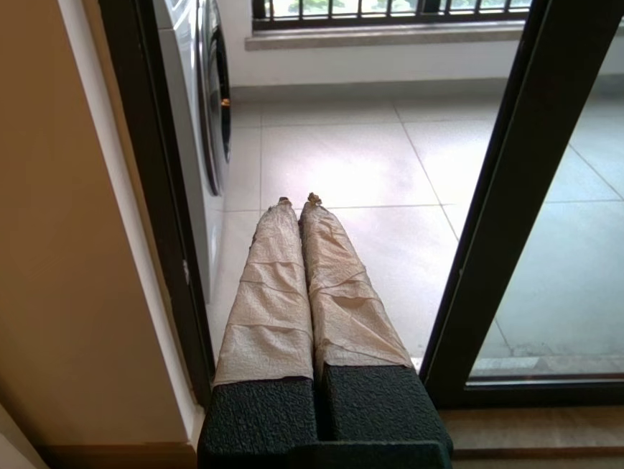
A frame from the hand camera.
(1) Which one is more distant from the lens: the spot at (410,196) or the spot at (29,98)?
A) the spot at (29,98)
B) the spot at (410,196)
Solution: B
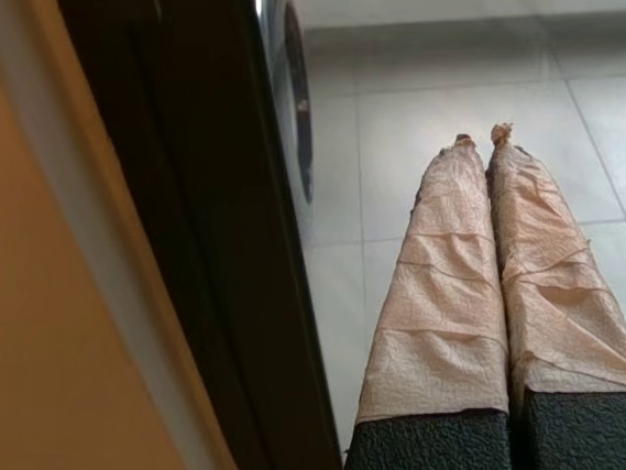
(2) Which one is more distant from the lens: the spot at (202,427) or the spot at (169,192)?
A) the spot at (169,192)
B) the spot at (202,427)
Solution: B
